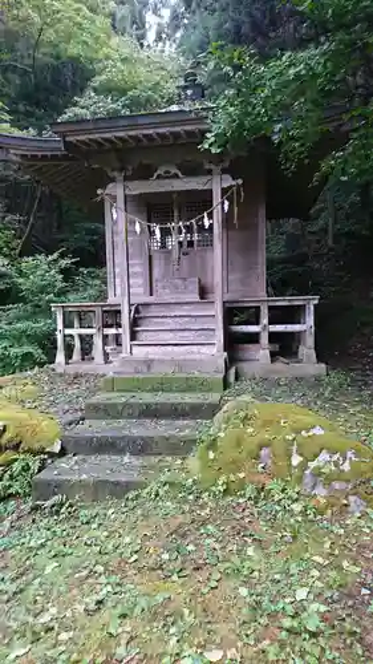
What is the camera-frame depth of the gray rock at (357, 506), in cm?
336.3
